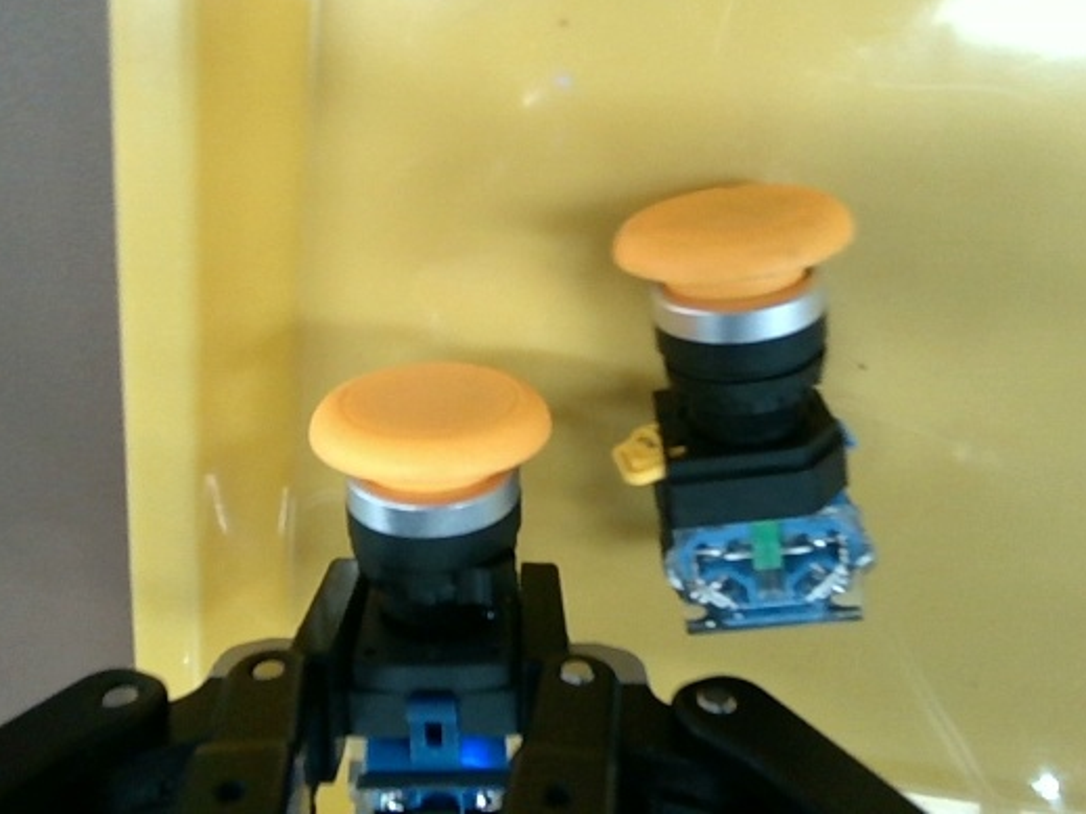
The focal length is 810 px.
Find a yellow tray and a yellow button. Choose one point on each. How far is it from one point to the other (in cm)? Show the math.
Yellow tray: at (549, 19), depth ≈ 14.8 cm
Yellow button: at (423, 432), depth ≈ 14.0 cm
Difference in the image plane ≈ 7.8 cm
Depth difference = 14.8 - 14.0 = 0.8 cm
Straight-line distance = sqrt(difference in the image plane^2 + depth difference^2) = sqrt(7.8^2 + 0.8^2) = 7.8 cm
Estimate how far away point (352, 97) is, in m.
0.156
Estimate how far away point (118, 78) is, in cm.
12.9
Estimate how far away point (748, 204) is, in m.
0.146
